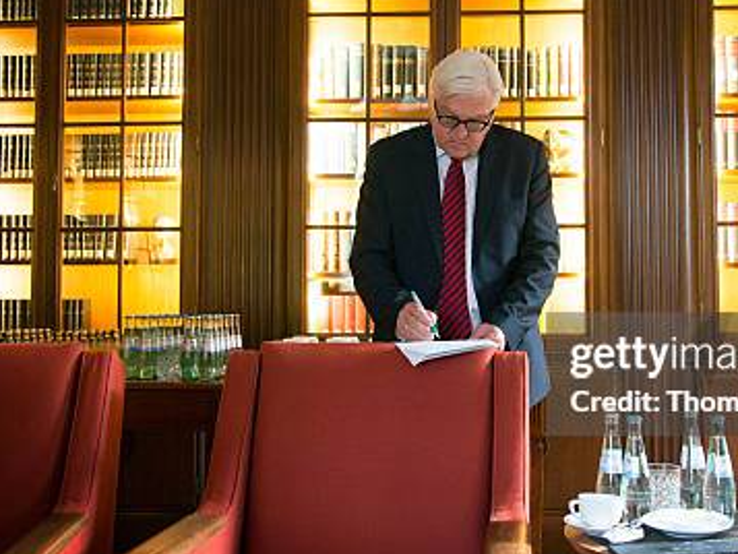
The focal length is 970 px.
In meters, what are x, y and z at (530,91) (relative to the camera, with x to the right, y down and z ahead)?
(0.72, -0.83, 4.30)

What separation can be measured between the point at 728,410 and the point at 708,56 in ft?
5.04

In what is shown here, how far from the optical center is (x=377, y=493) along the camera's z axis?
80.2 inches

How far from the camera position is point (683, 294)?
13.6 ft

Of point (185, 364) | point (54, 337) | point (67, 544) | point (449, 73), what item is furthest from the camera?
point (54, 337)

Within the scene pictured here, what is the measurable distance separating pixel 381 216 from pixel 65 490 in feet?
3.82

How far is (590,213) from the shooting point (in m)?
4.21

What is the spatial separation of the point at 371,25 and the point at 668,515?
2.85m

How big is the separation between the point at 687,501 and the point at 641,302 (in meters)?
1.88

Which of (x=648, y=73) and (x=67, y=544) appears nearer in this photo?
(x=67, y=544)

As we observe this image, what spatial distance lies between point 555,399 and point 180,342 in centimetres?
167

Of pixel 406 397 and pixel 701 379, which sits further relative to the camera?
pixel 701 379

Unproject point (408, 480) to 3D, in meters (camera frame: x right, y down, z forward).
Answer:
(0.08, 0.42, 2.03)

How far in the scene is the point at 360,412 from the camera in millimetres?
2093

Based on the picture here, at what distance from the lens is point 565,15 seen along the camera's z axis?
4.27 metres

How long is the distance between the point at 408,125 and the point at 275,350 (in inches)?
95.8

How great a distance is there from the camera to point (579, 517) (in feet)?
7.43

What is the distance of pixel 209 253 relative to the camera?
445cm

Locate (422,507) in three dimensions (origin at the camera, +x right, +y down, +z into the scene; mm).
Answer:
(111, 470, 2011)

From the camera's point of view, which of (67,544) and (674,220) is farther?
(674,220)

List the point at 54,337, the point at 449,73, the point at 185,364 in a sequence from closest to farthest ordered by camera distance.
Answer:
the point at 449,73
the point at 185,364
the point at 54,337

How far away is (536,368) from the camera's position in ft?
9.28

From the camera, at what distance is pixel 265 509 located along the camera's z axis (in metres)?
2.06
